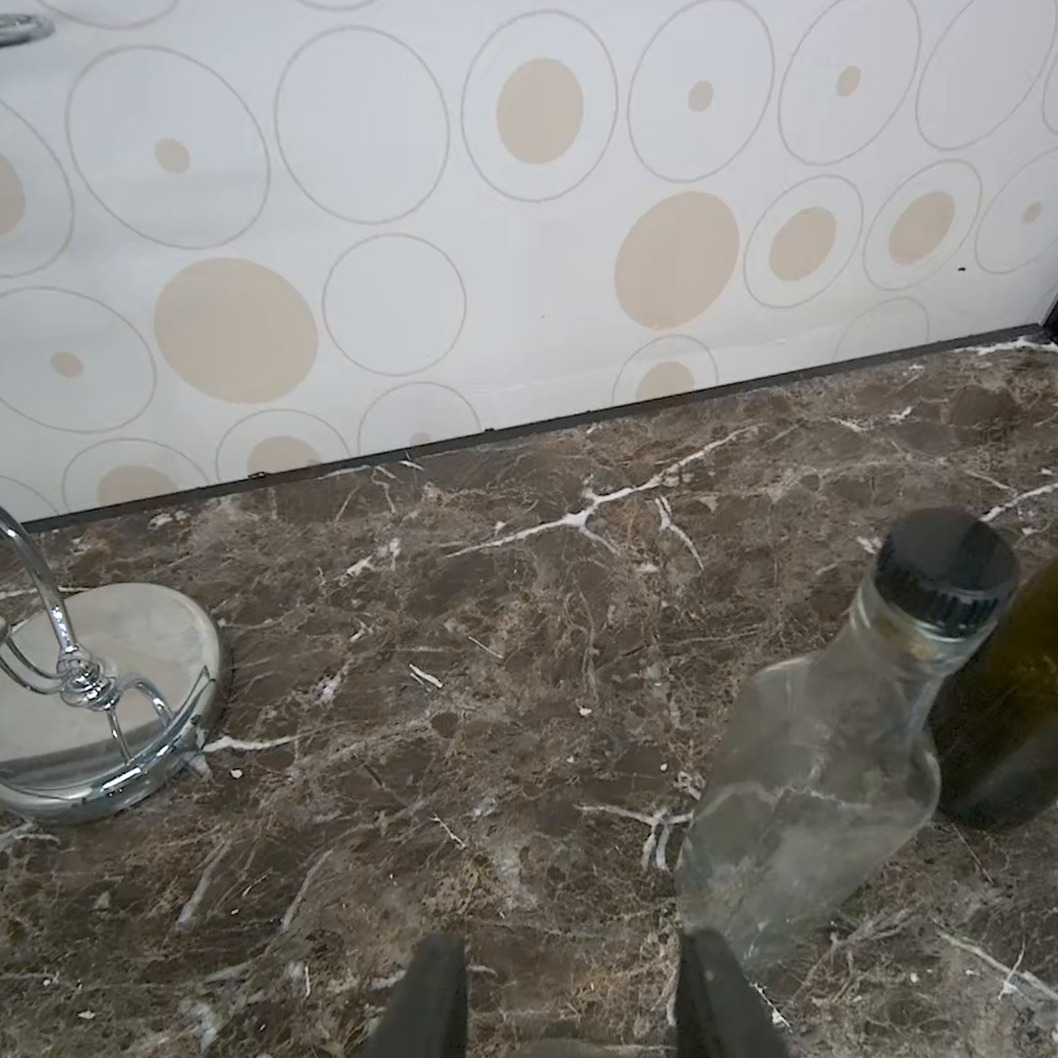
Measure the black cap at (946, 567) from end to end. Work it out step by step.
Physical size ≈ 2.7 cm
Edges: (916, 617), (977, 518)
Apparent size = √((977 − 916)² + (617 − 518)²) = 116 px
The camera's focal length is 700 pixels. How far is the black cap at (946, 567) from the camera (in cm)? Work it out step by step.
Distance from the camera = focal length × physical size ÷ apparent size = 700 × 2.7 ÷ 116 = 16.3 cm
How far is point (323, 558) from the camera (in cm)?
50.2
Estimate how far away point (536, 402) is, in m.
0.612
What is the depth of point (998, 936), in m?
0.362
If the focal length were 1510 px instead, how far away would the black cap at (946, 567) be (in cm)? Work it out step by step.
Distance from the camera = focal length × physical size ÷ apparent size = 1510 × 2.7 ÷ 116 = 35.1 cm
